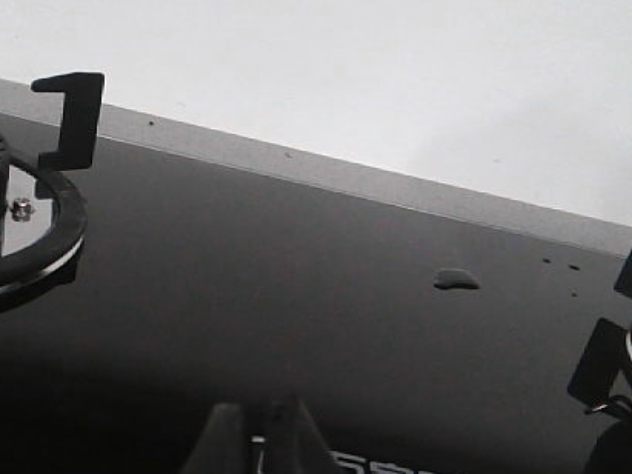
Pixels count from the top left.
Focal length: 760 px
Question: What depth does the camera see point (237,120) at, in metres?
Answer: 0.554 m

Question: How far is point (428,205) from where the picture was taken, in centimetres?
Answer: 51.9 cm

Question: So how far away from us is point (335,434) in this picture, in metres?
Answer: 0.251 m

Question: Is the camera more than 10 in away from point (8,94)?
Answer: yes

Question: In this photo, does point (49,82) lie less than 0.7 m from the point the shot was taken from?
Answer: yes

